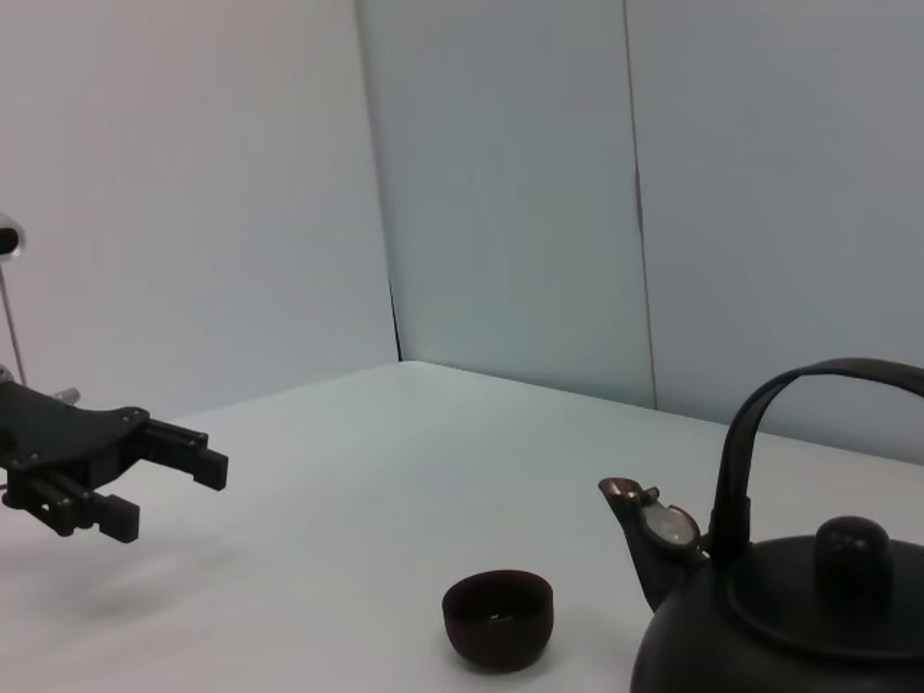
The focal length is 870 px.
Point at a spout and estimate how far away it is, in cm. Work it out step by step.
Position in the image: (661, 534)
Opposite edges: (628, 545), (692, 518)
Size in the image = √((692 - 628)² + (545 - 518)²) = 69 px
Physical size ≈ 2.5 cm
Depth = focal length · physical size / size in the image = 870 · 2.5 / 69 = 31.5 cm
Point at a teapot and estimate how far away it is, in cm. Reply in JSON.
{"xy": [794, 614], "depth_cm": 23.6}
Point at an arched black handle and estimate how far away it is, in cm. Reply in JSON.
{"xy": [729, 526], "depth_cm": 28.0}
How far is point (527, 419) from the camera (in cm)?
77.1
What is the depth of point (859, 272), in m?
0.589
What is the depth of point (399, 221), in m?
1.006
